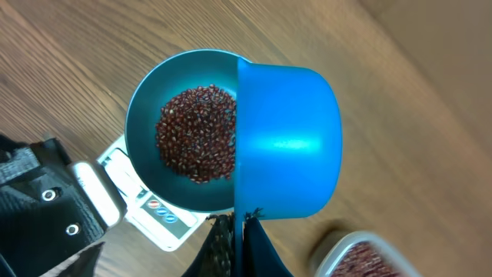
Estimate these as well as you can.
Q: What's the along-axis gap between the gripper tips and the scale located at (167, 223)?
Options: 14.0 in | 55.8 in | 27.9 in | 7.0 in
A: 7.0 in
Q: Check: the scale located at (167, 223) lies to the left of the end effector?
Options: No | Yes
A: Yes
